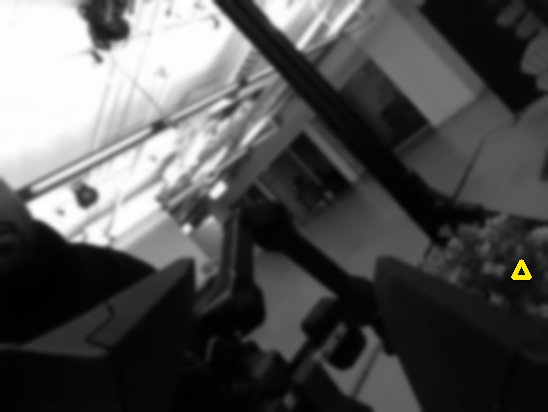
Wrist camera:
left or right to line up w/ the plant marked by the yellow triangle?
right
